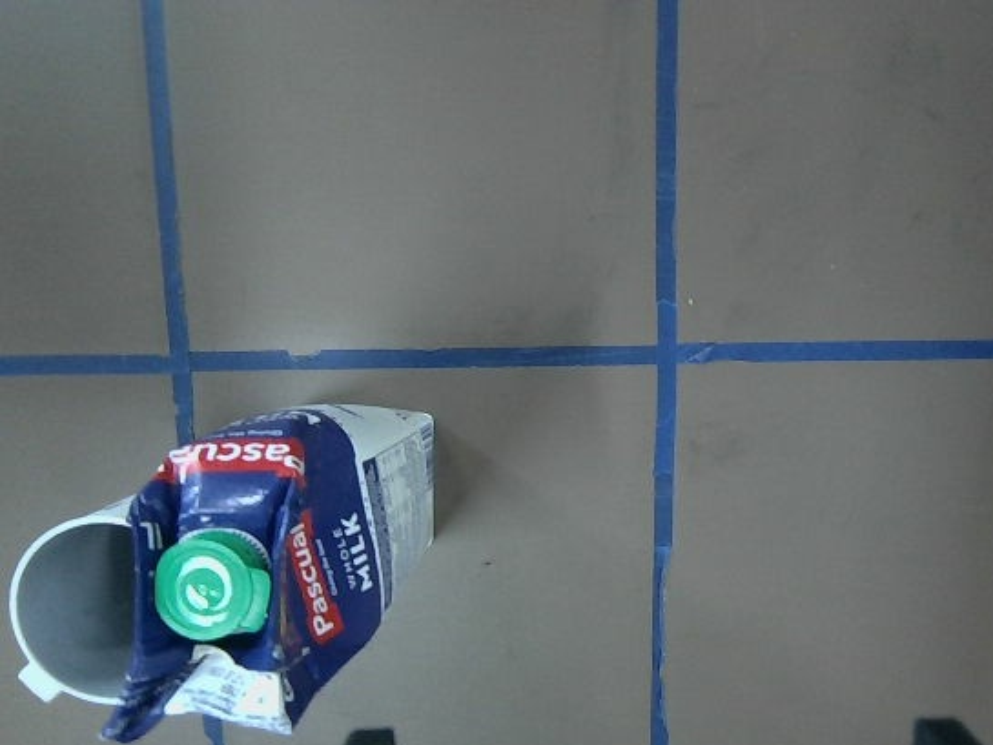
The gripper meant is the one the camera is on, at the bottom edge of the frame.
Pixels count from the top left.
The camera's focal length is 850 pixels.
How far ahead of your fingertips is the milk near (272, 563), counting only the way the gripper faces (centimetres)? 9.7
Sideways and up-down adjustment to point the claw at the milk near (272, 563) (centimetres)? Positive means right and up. (-10.7, +0.9)
